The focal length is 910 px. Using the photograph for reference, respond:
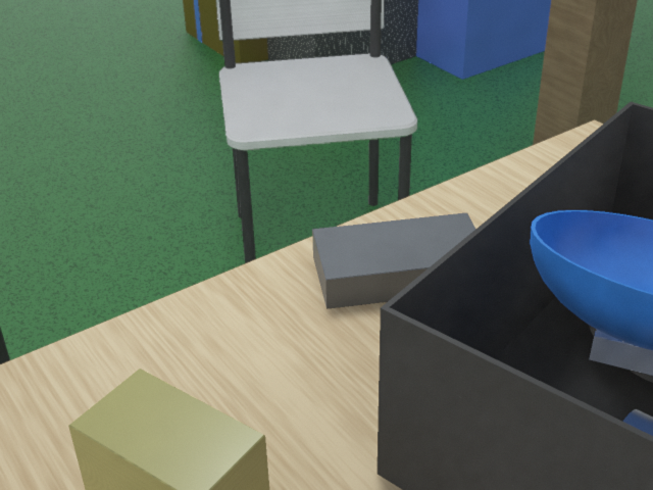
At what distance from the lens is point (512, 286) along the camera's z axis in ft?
2.60

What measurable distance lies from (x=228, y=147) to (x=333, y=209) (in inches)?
20.00

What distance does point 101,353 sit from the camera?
84.3 centimetres

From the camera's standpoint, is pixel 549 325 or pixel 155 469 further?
pixel 549 325

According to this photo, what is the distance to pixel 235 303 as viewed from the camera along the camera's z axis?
0.90 metres

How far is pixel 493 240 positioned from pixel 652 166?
10.07 inches

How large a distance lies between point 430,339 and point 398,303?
0.133 ft

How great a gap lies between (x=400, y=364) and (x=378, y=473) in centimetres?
12.7

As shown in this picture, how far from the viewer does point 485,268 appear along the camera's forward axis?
0.73 m

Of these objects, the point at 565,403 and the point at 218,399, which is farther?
the point at 218,399

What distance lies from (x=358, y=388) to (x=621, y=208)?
0.34 metres

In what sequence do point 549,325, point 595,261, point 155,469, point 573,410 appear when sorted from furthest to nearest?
point 549,325, point 595,261, point 155,469, point 573,410

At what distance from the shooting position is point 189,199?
8.784ft

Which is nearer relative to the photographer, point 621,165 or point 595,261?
point 595,261

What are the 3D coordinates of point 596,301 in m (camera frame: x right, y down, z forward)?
(0.181, 0.038, 0.606)

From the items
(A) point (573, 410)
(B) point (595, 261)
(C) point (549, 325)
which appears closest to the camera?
(A) point (573, 410)

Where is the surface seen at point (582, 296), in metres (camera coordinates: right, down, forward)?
(0.173, 0.035, 0.614)

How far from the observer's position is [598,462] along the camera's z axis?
555 mm

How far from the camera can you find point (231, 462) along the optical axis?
2.000 ft

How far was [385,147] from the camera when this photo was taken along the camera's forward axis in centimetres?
291.2

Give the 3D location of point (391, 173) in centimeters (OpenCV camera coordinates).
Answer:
(19.9, -22.1, 278.1)

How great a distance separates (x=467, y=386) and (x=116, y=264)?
75.99 inches

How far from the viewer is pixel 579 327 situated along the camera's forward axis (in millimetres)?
857
